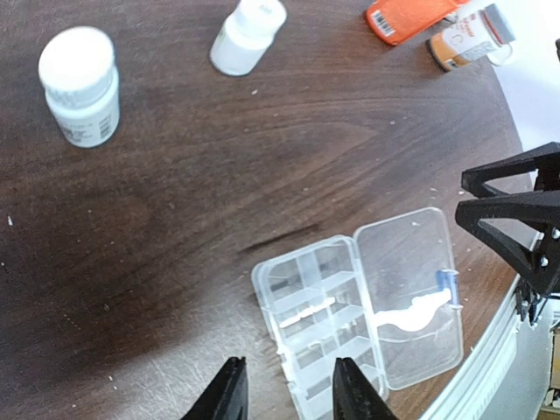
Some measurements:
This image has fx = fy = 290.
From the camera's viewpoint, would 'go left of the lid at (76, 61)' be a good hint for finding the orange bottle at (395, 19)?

no

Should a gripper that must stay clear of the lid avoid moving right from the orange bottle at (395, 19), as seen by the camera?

no

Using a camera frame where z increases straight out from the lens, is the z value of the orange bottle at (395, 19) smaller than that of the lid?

no

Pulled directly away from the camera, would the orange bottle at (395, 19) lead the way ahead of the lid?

yes

